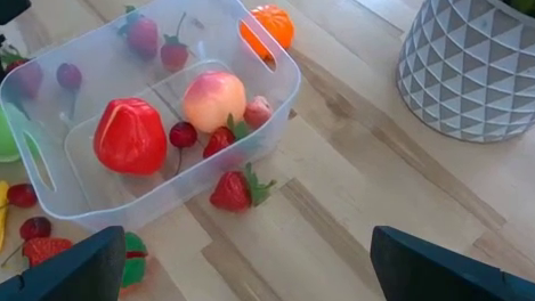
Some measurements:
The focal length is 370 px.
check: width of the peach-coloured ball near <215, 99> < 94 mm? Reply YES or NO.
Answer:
YES
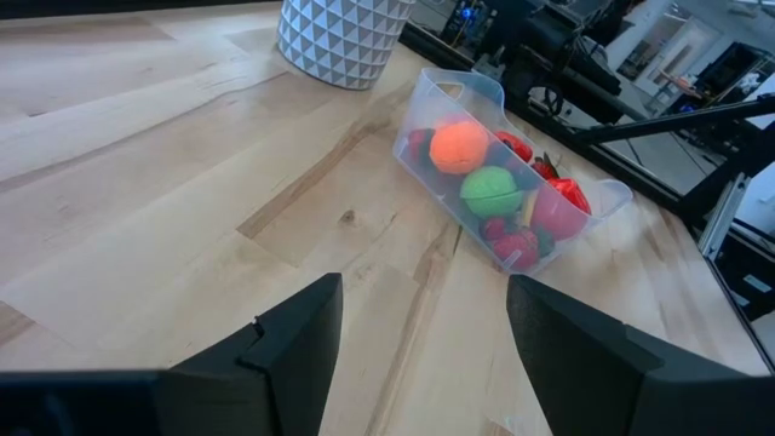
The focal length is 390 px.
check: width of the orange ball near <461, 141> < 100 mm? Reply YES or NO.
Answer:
YES
